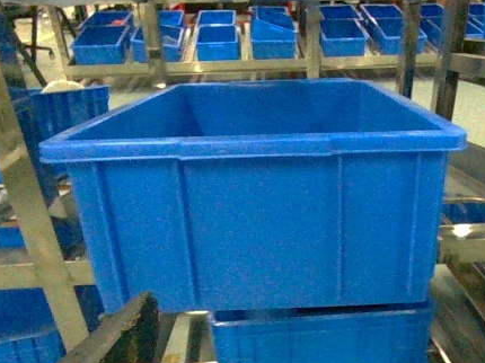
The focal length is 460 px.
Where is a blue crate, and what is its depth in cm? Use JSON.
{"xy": [262, 189], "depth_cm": 38.3}
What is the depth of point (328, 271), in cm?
42.0
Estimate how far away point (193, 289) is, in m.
0.418
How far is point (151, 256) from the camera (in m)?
0.406
